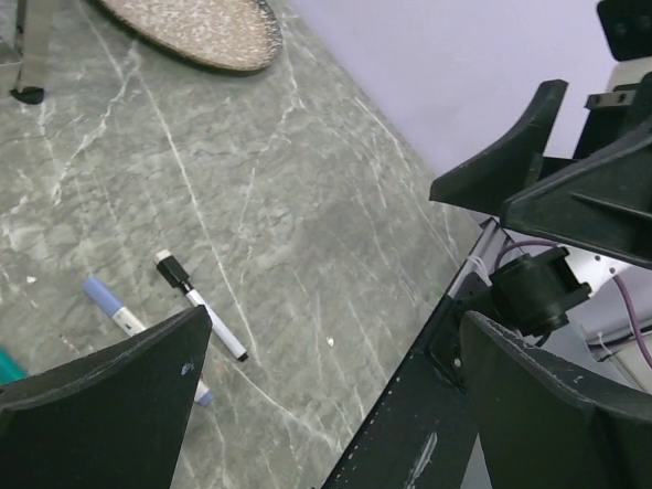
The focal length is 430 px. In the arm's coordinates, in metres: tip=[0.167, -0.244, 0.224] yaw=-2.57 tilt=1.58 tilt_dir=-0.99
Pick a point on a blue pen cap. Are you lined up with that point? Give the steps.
Blue pen cap: at (99, 293)
Going straight down, the gripper lands at: (155, 460)
Error right in the image ≈ -0.072 m
Error up in the image ≈ 0.097 m
Image right, in the arm's axes = (cos(yaw), sin(yaw)) = (cos(-2.57), sin(-2.57)) = (-0.841, -0.541)
Image up, in the arm's axes = (-sin(yaw), cos(yaw)) = (0.541, -0.841)
Move = error right · image right + error up · image up = -0.072 · (-0.841, -0.541) + 0.097 · (0.541, -0.841) = (0.113, -0.043) m
New position = tip + move = (0.167, -0.244) + (0.113, -0.043) = (0.280, -0.287) m
Distance to move = √(0.113² + (-0.043)²) = 0.121 m
Lined up (within 0.02 m)? 0.121 ≥ 0.02, so no
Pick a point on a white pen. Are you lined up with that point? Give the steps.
White pen: at (170, 267)
Going straight down, the gripper lands at: (155, 460)
Error right in the image ≈ -0.034 m (as if seen from straight overhead; perspective puts the point's pixel right of the landing spot)
Error up in the image ≈ 0.137 m
Image right, in the arm's axes = (cos(yaw), sin(yaw)) = (cos(-2.57), sin(-2.57)) = (-0.841, -0.541)
Image up, in the arm's axes = (-sin(yaw), cos(yaw)) = (0.541, -0.841)
Move = error right · image right + error up · image up = -0.034 · (-0.841, -0.541) + 0.137 · (0.541, -0.841) = (0.103, -0.097) m
New position = tip + move = (0.167, -0.244) + (0.103, -0.097) = (0.270, -0.341) m
Distance to move = √(0.103² + (-0.097)²) = 0.141 m
Lined up (within 0.02 m)? 0.141 ≥ 0.02, so no
